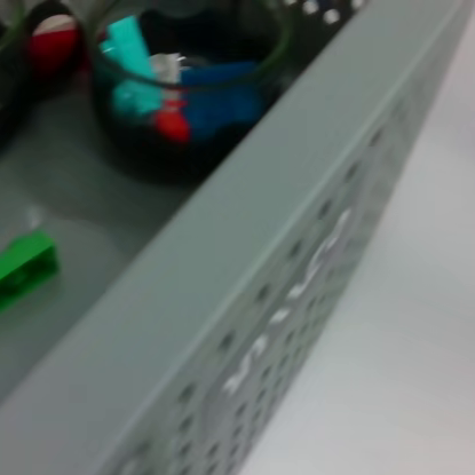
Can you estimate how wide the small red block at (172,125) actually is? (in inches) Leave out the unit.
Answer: 0.5
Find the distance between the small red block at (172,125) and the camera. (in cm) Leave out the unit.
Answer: 25.3
